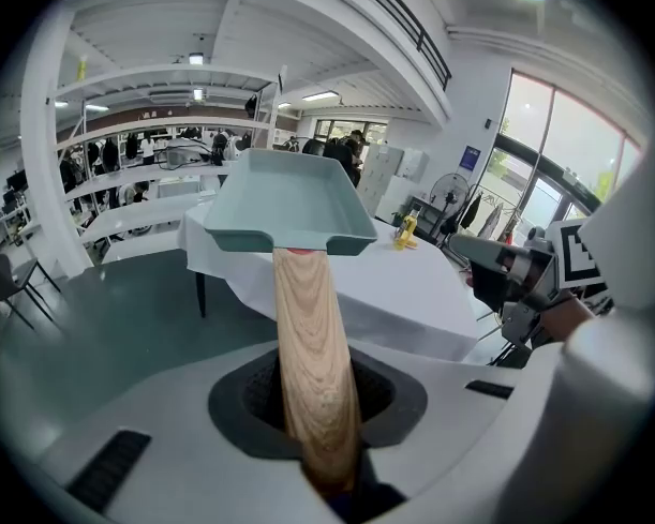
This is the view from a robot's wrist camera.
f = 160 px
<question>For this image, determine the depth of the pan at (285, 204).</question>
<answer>18.4 centimeters</answer>
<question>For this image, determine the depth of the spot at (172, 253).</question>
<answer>117.1 centimeters</answer>
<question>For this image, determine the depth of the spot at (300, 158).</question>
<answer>21.6 centimeters</answer>
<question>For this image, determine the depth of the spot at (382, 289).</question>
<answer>42.4 centimeters</answer>
